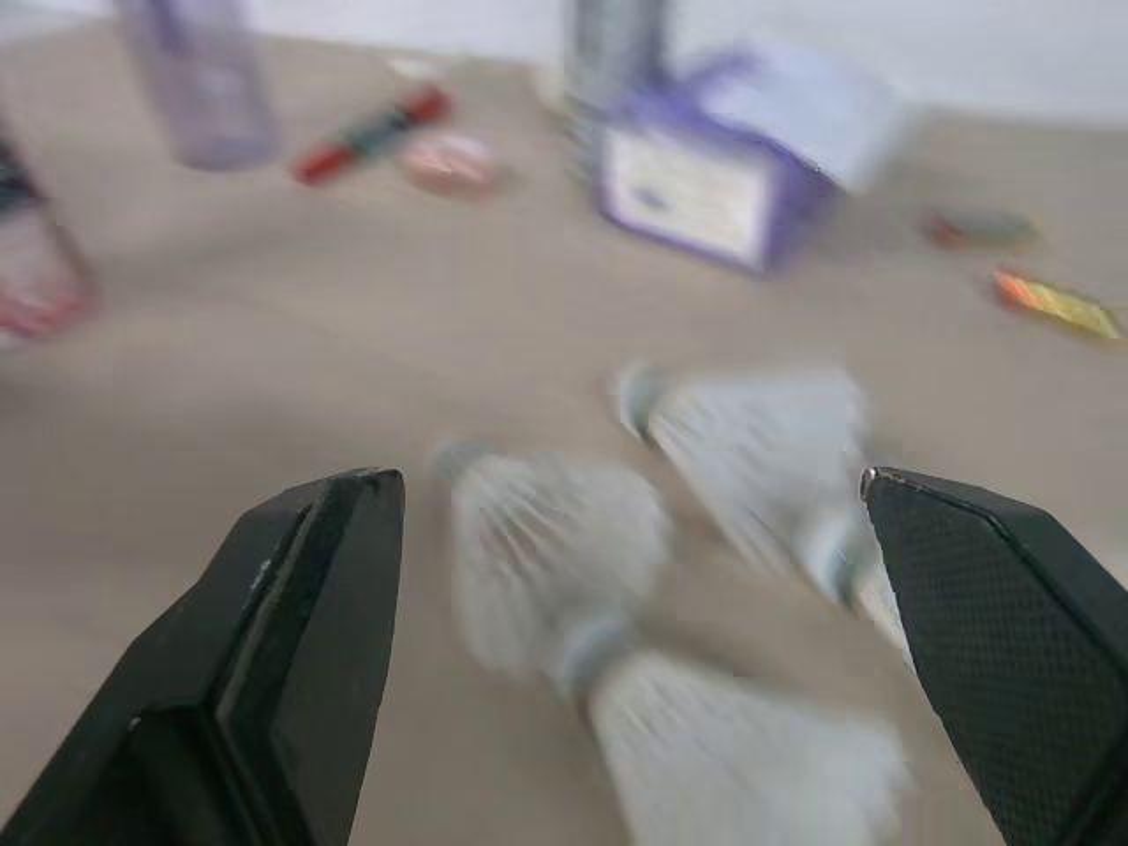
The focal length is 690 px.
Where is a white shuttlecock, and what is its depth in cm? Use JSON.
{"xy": [561, 538], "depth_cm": 19.0}
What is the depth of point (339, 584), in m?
0.070
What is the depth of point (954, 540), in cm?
8.0
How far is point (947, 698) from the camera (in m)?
0.081
